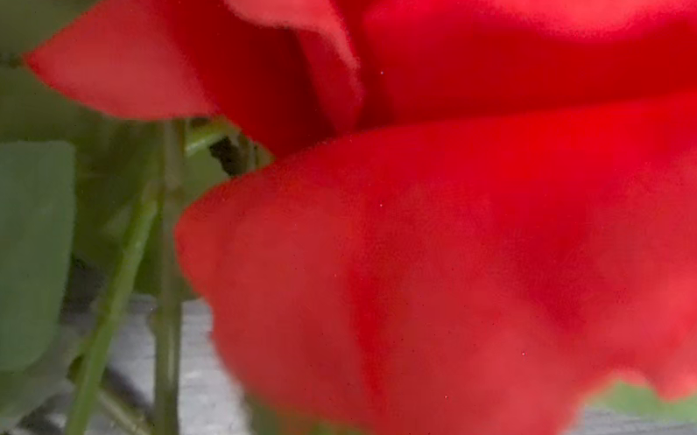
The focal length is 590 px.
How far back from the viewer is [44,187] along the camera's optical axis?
8.2 cm

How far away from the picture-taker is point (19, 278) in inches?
3.28

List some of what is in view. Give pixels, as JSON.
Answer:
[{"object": "red rose", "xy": [572, 84]}]

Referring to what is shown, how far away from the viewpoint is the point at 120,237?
0.321 feet

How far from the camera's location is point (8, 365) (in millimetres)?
85

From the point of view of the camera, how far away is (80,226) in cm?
9.6

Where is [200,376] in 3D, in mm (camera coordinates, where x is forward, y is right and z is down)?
(130, -33, 33)

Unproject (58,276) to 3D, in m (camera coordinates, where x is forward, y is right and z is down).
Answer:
(0.084, -0.043, 0.008)

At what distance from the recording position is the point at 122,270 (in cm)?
9.7

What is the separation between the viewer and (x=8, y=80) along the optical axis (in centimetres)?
8.0

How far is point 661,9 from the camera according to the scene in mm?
49
